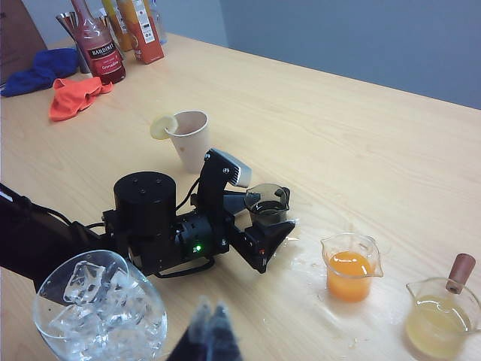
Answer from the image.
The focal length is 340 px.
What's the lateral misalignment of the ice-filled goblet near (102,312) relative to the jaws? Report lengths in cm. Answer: 9.5 centimeters to the left
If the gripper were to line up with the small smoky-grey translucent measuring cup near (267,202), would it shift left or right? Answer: right
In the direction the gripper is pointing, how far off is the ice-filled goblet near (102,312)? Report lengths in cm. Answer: around 9.5 centimeters
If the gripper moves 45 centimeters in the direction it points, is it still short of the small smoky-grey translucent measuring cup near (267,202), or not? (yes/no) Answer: no
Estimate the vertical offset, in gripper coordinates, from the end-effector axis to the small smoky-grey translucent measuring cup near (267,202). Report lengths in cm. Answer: 19.0 centimeters down
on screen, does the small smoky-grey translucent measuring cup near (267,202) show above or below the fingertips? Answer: above
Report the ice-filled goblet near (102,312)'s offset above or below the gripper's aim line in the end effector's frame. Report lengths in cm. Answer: 12.8 centimeters down
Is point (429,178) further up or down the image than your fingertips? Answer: up
